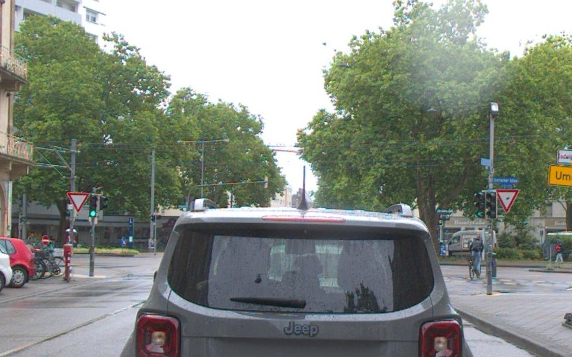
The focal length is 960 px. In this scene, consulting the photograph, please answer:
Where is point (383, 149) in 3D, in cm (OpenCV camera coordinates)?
(729, -204, 7102)

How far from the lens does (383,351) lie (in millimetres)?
4256

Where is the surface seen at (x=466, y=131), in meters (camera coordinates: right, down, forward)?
(14.03, -3.49, 73.73)

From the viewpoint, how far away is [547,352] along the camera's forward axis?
13602 millimetres

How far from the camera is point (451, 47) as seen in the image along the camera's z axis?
74625 millimetres

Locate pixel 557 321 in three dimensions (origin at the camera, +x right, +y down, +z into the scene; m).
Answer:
(5.05, 2.52, 17.40)

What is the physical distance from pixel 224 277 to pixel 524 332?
12.1 m

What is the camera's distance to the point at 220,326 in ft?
14.1

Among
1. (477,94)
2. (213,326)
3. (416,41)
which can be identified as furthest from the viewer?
(416,41)

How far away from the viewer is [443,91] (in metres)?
69.8

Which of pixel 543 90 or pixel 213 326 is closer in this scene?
pixel 213 326

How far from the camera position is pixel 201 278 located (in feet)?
14.4

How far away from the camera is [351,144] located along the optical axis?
71.7 metres

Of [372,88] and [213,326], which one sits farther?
[372,88]

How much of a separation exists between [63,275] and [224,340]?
32231mm

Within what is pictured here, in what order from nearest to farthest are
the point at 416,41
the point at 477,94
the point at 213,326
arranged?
1. the point at 213,326
2. the point at 477,94
3. the point at 416,41

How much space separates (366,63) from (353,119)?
5.31m

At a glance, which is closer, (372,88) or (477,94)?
(477,94)

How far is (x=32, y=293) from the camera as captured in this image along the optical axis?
2736cm

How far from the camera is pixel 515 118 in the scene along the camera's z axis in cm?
7140

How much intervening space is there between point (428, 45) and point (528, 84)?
8100mm

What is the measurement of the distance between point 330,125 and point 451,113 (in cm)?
1048

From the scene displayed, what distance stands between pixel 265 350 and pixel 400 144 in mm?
69056
